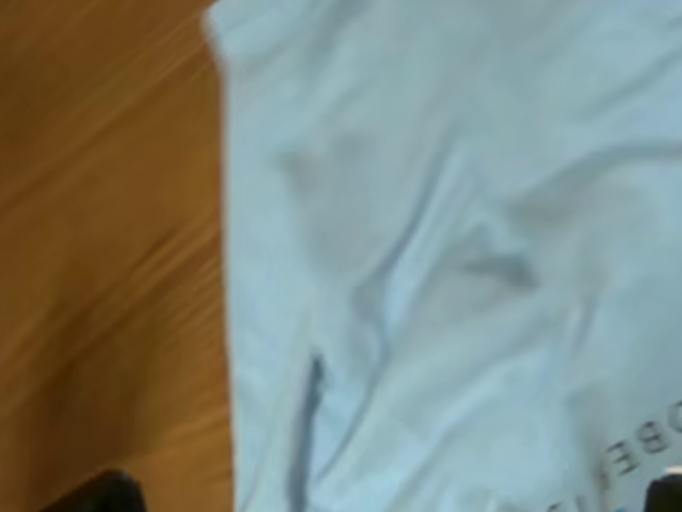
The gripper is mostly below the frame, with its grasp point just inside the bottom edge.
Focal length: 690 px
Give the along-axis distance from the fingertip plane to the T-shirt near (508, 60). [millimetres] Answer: The T-shirt near (508, 60) is 309 mm ahead.
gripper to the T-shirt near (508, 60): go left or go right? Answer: Right.
